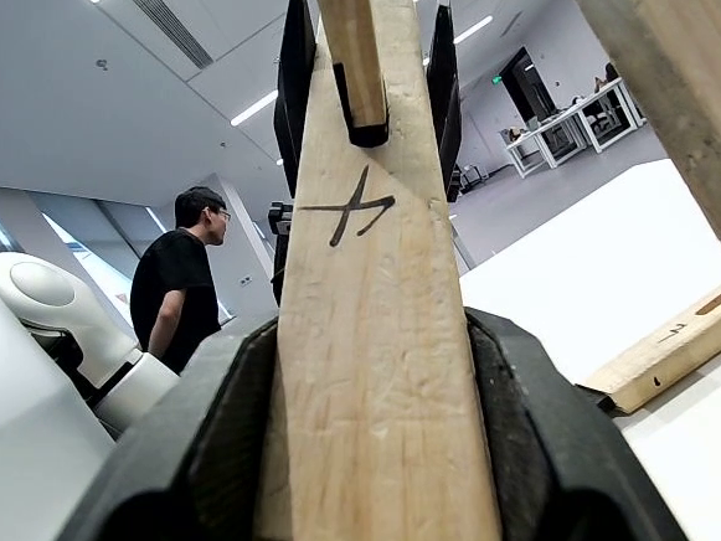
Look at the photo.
**Distance of the surface at 253,530 from the lens, in millimetres?**
about 65 mm

**For the marked leg at 376,391 and the surface at 81,290, which is farther from the camera?**
the surface at 81,290

**So how far is the surface at 330,499 from the marked leg at 376,391, in millimetres?**
about 21 mm

